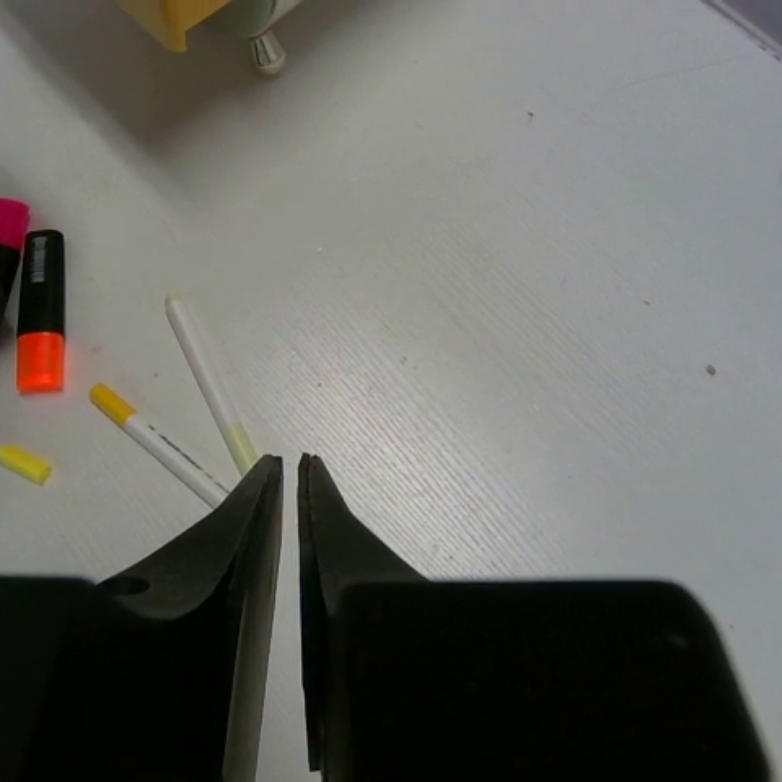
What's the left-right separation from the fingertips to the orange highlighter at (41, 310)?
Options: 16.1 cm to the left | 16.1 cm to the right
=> 16.1 cm to the left
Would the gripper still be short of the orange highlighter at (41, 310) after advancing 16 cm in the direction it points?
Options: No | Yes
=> Yes
